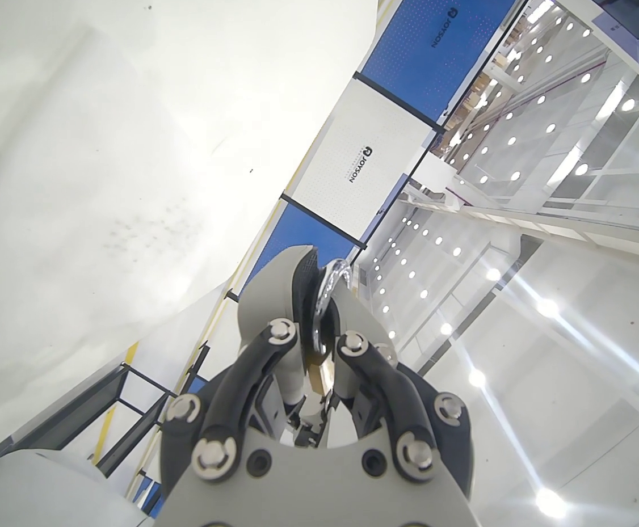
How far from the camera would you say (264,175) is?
17.88 inches

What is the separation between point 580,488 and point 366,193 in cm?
795.1

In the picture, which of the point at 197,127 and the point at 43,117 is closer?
the point at 43,117

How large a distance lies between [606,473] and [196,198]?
885.1 centimetres

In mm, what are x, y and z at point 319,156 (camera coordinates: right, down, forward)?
(-2, -1206, 3095)

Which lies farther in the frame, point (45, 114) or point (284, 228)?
point (284, 228)

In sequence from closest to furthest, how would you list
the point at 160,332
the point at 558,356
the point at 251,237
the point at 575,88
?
the point at 251,237
the point at 160,332
the point at 558,356
the point at 575,88

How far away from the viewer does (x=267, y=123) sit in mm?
341

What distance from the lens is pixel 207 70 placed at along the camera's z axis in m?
0.197

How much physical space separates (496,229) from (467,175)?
2.828 metres

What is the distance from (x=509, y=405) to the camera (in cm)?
699.4

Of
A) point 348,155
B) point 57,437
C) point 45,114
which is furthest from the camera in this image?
point 348,155

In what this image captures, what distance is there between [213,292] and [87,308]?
3324mm

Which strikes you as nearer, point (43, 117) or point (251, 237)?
point (43, 117)

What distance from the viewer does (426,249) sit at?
11.441 m

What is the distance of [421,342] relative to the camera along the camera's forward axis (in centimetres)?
971.4

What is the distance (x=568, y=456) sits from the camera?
18.033 ft

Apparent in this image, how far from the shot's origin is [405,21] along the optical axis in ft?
8.317

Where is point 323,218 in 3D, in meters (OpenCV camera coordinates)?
(0.046, -0.541, 3.318)

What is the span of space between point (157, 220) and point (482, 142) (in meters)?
14.025

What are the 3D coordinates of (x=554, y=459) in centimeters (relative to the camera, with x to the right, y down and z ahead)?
(559.5, 464.0, 568.4)

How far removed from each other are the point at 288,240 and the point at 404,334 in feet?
27.322

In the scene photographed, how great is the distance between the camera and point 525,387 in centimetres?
691.1
